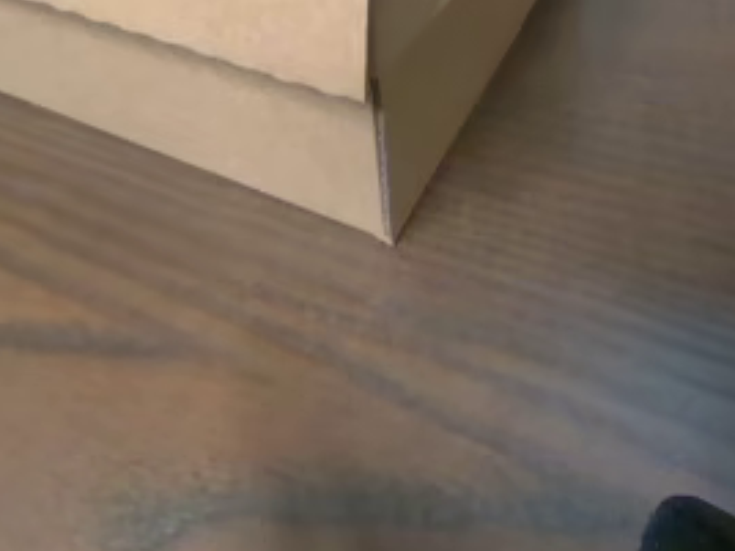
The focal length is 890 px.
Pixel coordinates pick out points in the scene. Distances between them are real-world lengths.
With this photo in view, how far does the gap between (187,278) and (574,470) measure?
106 millimetres

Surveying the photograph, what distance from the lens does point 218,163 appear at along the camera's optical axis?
0.25 meters

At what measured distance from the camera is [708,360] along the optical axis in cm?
21.7

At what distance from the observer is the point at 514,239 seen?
0.24 metres

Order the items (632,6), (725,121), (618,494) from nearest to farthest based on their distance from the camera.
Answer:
1. (618,494)
2. (725,121)
3. (632,6)

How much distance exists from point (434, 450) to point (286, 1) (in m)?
0.10

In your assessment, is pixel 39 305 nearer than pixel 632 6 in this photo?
Yes

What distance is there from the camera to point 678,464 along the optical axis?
8.09 inches

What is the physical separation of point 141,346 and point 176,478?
1.48 inches

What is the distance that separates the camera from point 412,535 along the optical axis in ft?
0.65

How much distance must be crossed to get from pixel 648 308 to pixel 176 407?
0.12 m

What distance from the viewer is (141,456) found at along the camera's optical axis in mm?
211

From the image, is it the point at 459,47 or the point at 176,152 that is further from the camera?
the point at 176,152

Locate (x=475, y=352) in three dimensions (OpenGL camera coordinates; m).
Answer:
(0.025, -0.018, -0.222)

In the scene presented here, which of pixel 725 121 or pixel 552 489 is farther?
pixel 725 121

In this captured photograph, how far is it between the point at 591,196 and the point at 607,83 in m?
0.04

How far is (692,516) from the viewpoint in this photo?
0.310 feet

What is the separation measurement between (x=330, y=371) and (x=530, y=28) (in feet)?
0.41

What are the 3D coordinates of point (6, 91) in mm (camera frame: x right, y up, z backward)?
(-119, 61, -277)

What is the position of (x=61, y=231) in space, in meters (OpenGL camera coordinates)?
(-0.089, 0.013, -0.248)

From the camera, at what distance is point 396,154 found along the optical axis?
0.687 feet

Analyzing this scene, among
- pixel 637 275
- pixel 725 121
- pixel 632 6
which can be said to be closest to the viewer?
pixel 637 275

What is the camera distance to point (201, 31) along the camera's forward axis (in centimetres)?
18.5
